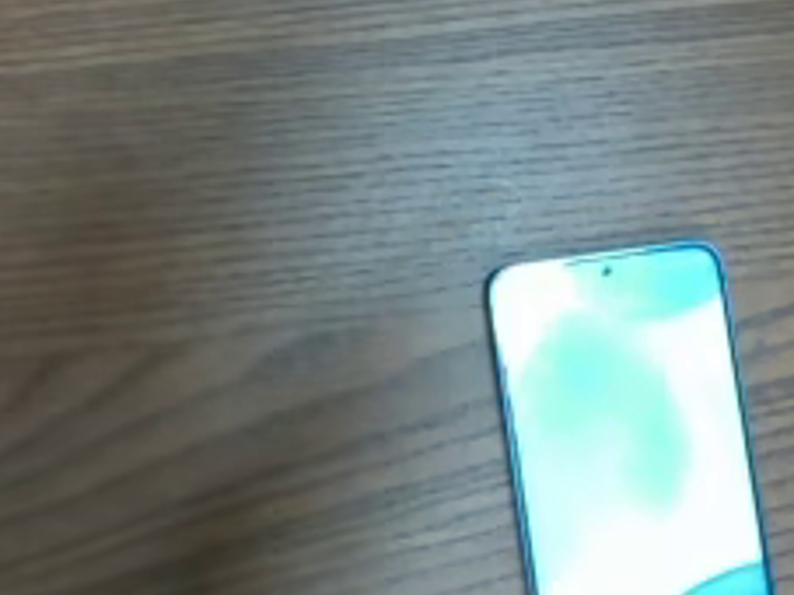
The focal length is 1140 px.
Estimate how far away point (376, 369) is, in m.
0.36
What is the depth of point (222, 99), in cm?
36.6
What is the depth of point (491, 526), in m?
0.36
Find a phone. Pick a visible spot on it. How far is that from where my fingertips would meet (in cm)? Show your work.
Where the fingertips would meet: at (376, 552), depth ≈ 9.5 cm
Phone: at (613, 320), depth ≈ 35.7 cm
Ahead = object depth - fingertip depth = 35.7 - 9.5 = 26.2 cm
Right of the fingertips ≈ 7.2 cm
Down from the fingertips ≈ 2.0 cm
Straight-line distance = sqrt(ahead^2 + right^2 + down^2) = sqrt(26.2^2 + 7.2^2 + 2.0^2) = 27.2 cm
